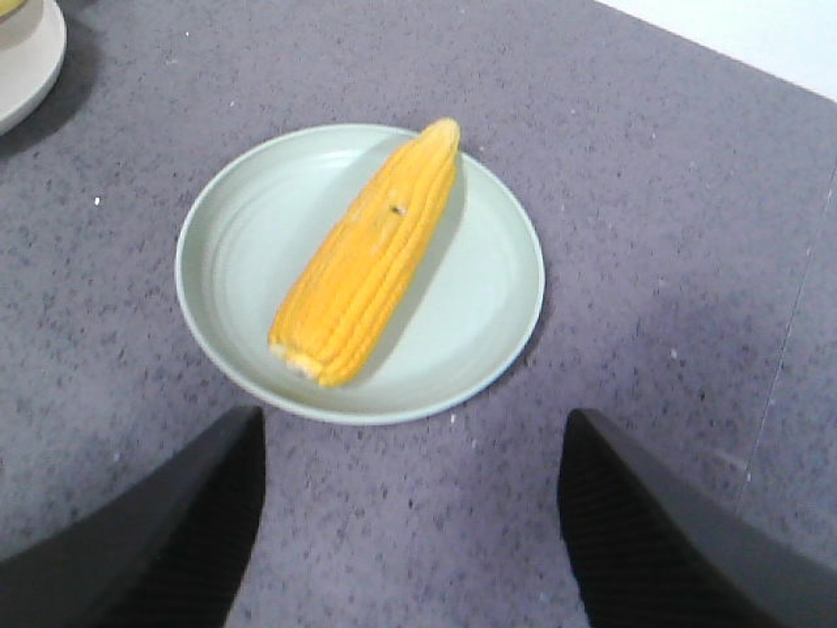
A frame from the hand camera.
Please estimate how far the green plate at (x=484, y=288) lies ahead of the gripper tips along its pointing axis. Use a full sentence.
Along where the gripper points, the separation between its tips and the green plate at (x=484, y=288) is 22.3 cm.

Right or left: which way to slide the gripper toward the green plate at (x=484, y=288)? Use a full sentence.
With respect to the fingers, the green plate at (x=484, y=288) is located on the right.

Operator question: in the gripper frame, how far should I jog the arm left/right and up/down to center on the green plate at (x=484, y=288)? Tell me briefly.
It's 3.7 cm to the right and 5.5 cm down.

